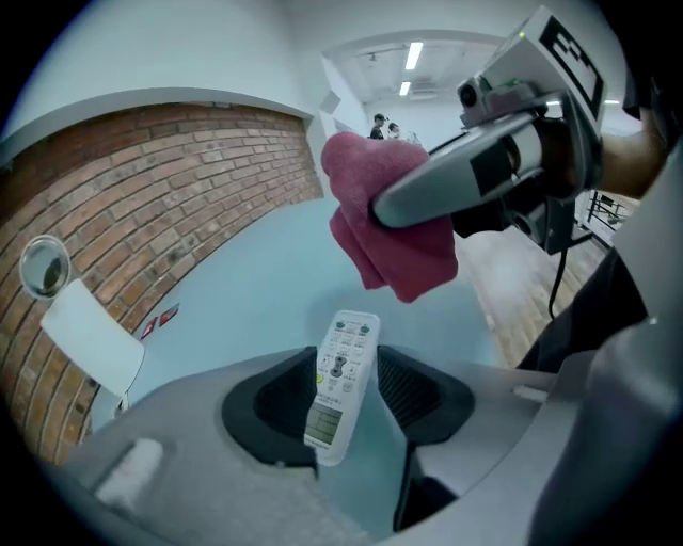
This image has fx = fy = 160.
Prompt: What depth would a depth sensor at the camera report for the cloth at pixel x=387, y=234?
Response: About 11.0 cm.

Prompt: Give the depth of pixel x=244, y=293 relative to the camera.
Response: About 26.9 cm.

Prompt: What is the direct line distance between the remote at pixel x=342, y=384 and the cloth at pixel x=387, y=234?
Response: About 11.9 cm.

